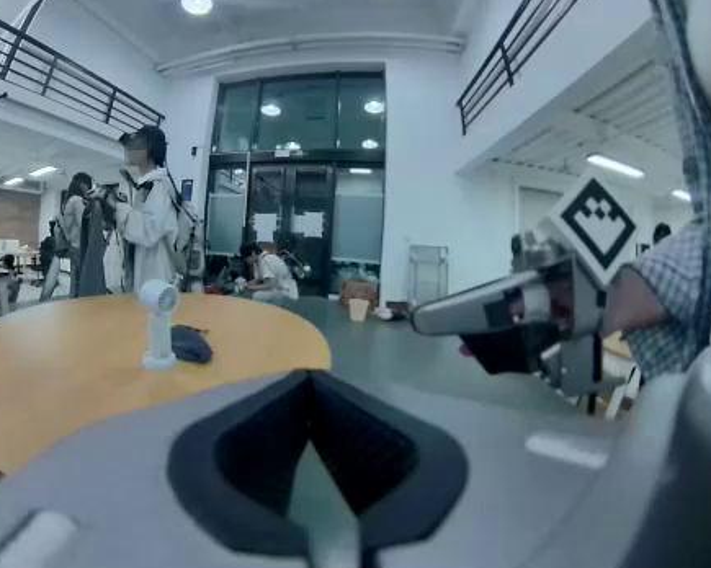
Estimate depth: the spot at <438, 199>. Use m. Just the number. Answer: 3.66
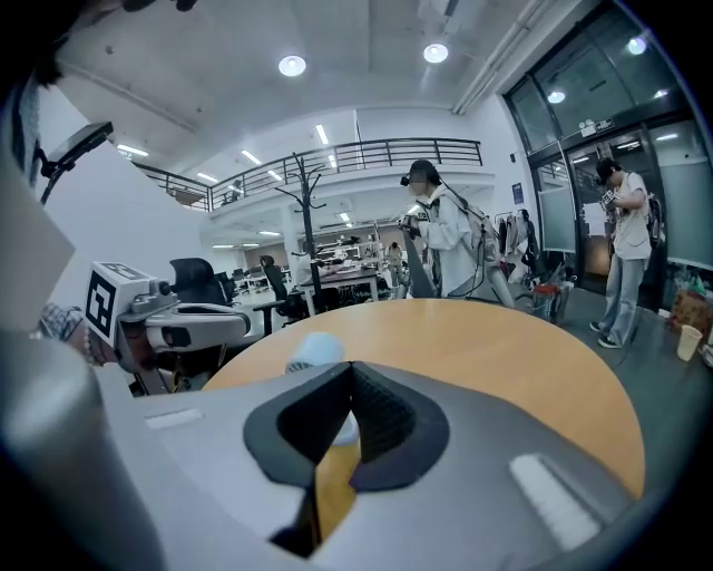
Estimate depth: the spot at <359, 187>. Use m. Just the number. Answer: 3.25
